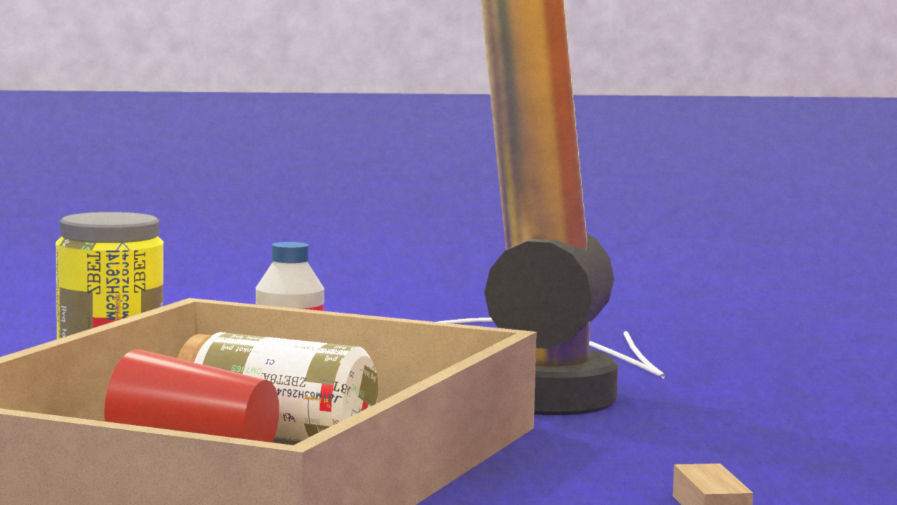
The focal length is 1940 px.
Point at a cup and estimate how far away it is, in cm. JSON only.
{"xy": [190, 398], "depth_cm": 131.4}
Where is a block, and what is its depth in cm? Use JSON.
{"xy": [708, 486], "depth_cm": 124.8}
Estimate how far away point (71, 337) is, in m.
1.411
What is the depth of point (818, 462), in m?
1.398
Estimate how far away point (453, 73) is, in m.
4.976
